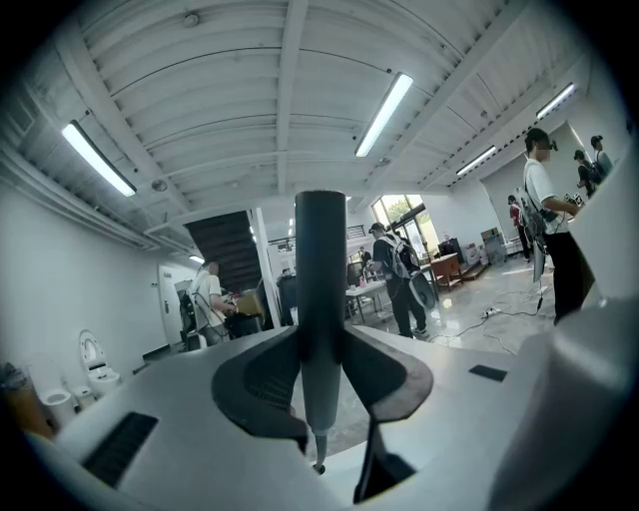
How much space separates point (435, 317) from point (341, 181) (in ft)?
15.20

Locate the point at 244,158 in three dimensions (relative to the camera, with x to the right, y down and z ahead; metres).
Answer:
(-1.476, -1.732, 2.384)

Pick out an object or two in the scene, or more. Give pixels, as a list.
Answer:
- rod (319,290)

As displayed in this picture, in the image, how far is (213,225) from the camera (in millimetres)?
3983

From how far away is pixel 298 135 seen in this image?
256.8 centimetres

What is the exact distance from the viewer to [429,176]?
16.618ft

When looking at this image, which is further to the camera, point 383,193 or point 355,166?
point 383,193

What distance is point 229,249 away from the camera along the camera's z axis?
472.3 cm

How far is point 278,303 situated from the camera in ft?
12.77

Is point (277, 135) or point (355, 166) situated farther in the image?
point (355, 166)

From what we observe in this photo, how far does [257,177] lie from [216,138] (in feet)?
4.68

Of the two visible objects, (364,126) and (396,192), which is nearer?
(364,126)

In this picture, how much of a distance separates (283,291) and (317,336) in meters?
3.76

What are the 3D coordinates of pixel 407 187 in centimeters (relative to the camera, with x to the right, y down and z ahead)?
(348.7, -260.0, 545.7)

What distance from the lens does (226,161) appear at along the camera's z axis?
2245 mm

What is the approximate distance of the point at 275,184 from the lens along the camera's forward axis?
3.87 metres

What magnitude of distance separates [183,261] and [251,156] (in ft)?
19.04

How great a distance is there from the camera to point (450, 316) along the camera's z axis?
8.336ft
